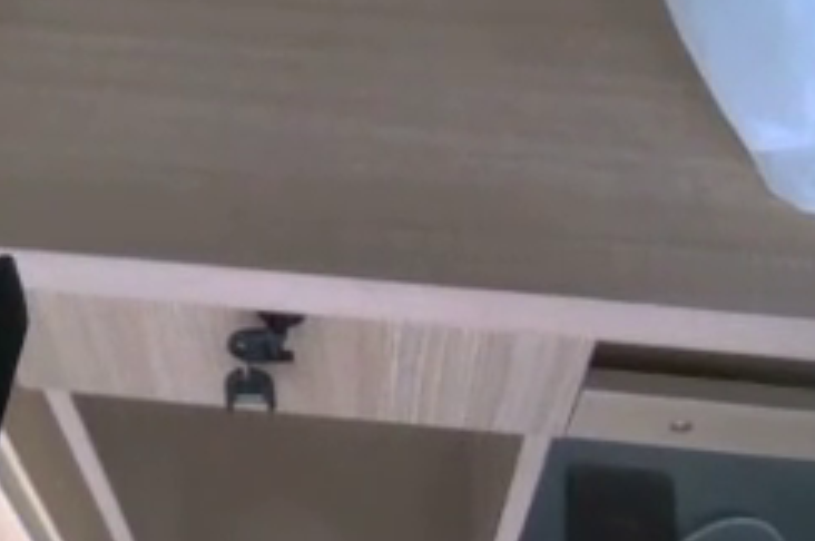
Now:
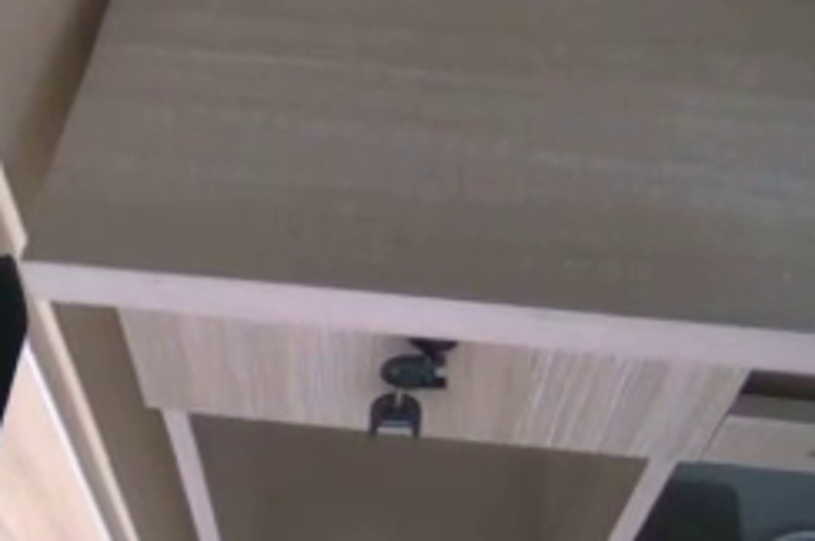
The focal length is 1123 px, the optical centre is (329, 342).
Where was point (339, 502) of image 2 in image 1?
[266, 490]
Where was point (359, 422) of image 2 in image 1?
[217, 398]
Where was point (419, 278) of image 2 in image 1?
[253, 251]
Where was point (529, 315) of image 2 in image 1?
[360, 286]
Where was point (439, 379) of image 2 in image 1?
[286, 352]
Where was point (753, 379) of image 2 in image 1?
[600, 350]
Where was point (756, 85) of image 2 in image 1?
[606, 61]
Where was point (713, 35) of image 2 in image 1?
[569, 13]
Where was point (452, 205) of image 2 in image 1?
[293, 180]
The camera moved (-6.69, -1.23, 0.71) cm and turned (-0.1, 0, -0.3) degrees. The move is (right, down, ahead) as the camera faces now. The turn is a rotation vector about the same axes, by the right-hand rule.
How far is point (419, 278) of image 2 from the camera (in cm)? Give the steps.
Match in image 1: (253, 251)
Lens distortion: small
Corrected for the turn = (253, 251) rotated by (0.1, 0, 0.3) degrees = (253, 249)
Parallax in x = 253 - 419 = -166 px
Pixels from centre = 253 - 329 = -76 px
Depth = (focal length × move right - pixels from centre × move ahead) / parallax = (1123 × (-6.69) - (-76) × 0.71) / (-166) = (-7512.87 - (-53.96)) / (-166) = -7458.91 / (-166) = 44.9 cm
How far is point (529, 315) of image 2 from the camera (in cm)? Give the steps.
Match in image 1: (360, 286)
Lens distortion: small
Corrected for the turn = (360, 286) rotated by (0.1, 0, 0.3) degrees = (360, 284)
Parallax in x = 360 - 529 = -169 px
Pixels from centre = 360 - 329 = 31 px
Depth = (focal length × move right - pixels from centre × move ahead) / parallax = (1123 × (-6.69) - 31 × 0.71) / (-169) = (-7512.87 - 22.01) / (-169) = -7534.88 / (-169) = 44.6 cm
